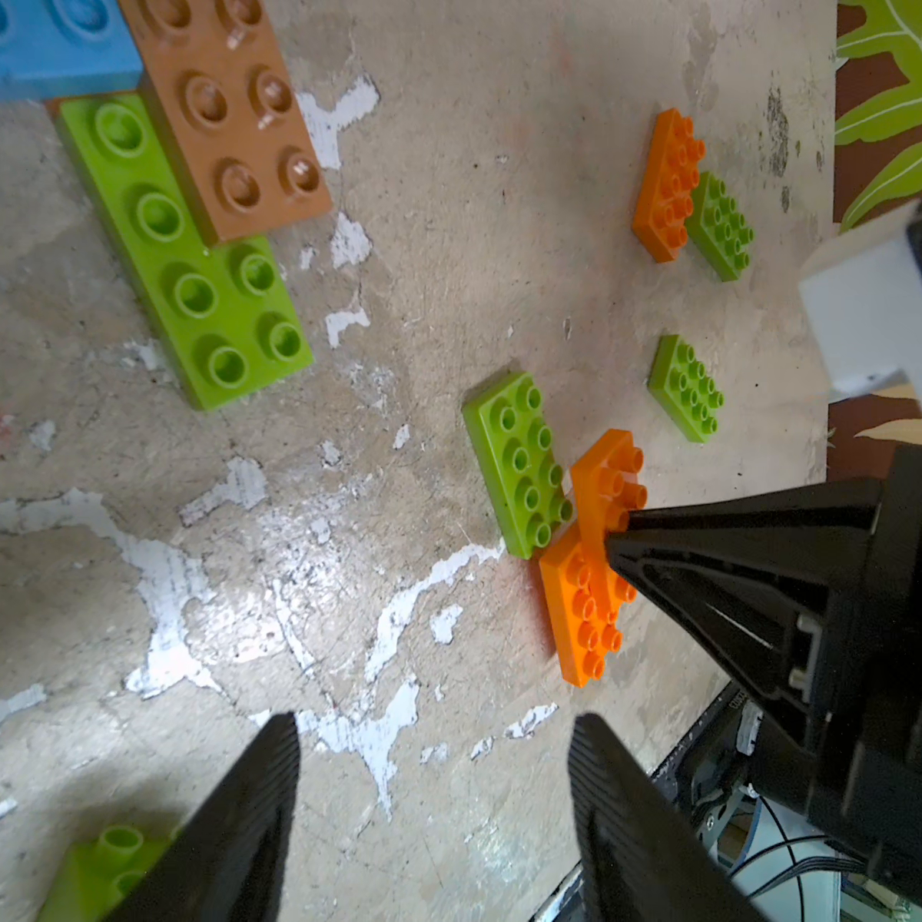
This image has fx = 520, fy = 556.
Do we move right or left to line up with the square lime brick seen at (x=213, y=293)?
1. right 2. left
2

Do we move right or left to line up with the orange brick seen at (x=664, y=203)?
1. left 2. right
2

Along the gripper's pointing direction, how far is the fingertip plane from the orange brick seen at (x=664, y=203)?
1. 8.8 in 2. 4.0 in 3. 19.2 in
1

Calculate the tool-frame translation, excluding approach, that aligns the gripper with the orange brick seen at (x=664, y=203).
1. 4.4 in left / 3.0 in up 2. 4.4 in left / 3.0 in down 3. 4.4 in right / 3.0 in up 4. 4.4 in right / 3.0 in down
3

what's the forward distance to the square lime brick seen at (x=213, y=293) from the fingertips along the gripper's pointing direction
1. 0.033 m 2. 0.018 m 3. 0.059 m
3

